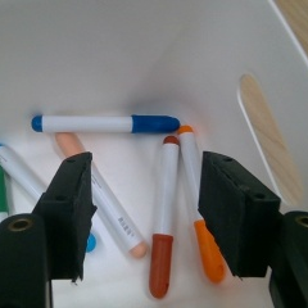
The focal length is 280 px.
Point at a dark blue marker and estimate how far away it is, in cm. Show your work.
Position in the image: (104, 122)
Edges: (31, 123), (180, 125)
Apparent size = √((180 - 31)² + (125 - 123)²) = 149 px
True size ≈ 13.6 cm
Depth = focal length × true size / apparent size = 280 × 13.6 / 149 = 25.6 cm
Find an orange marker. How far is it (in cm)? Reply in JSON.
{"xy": [208, 253], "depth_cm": 22.1}
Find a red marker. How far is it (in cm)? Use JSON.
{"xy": [163, 212], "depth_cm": 23.8}
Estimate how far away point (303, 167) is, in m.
0.14
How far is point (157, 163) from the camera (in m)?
0.26
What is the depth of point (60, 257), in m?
0.07
